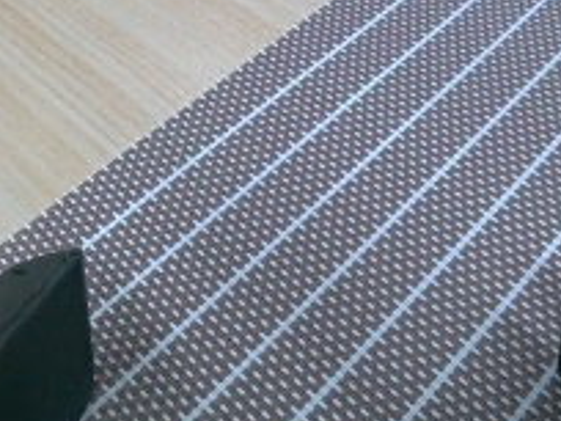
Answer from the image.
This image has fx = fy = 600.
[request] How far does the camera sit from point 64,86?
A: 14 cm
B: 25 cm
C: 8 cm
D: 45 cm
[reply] A: 14 cm
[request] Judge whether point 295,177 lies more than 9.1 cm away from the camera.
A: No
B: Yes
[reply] B: Yes
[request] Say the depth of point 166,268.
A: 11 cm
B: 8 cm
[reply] A: 11 cm
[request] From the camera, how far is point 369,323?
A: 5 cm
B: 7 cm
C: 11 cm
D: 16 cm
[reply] C: 11 cm
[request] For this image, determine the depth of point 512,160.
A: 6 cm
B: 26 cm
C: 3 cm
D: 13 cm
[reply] D: 13 cm
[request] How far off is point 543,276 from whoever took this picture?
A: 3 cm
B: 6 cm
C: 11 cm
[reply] C: 11 cm
